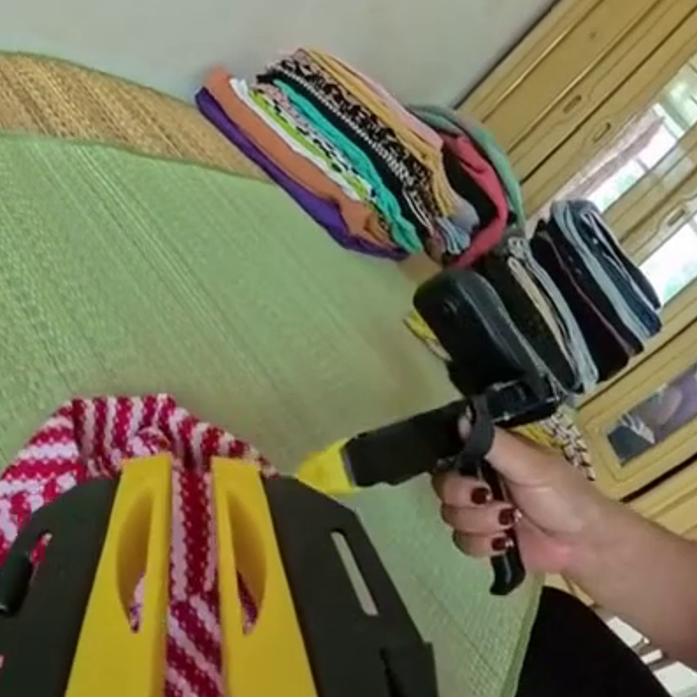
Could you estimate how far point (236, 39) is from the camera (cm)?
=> Approx. 102.3 centimetres
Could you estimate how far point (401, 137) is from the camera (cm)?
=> Approx. 94.3 centimetres
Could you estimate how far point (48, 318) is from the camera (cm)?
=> Approx. 33.1 centimetres
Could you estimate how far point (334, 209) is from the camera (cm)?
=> Approx. 98.2 centimetres
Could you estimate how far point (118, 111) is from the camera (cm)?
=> Approx. 73.0 centimetres
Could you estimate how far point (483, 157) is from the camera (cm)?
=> Approx. 155.1 centimetres
